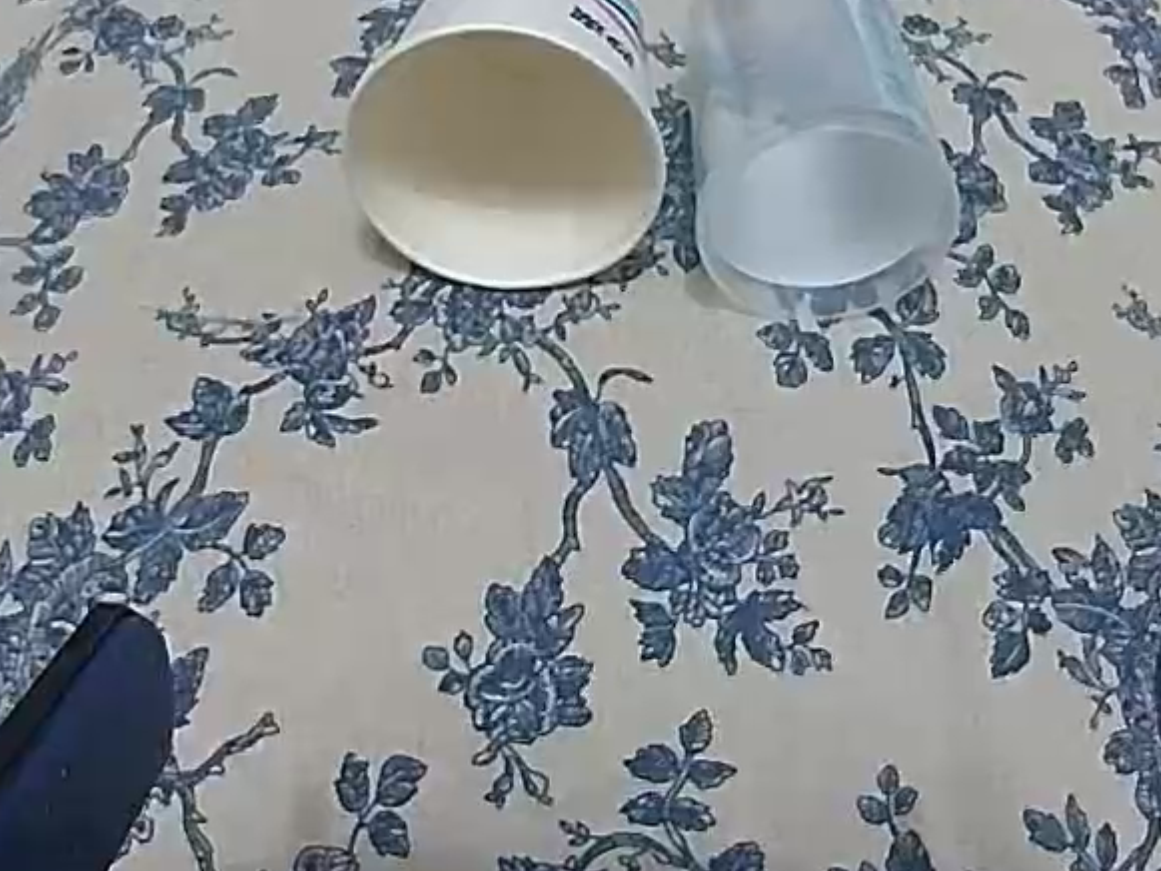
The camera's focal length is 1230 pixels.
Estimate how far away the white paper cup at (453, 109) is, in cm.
26.8
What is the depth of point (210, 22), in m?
0.354
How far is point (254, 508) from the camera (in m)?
0.240
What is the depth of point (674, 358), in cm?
27.6
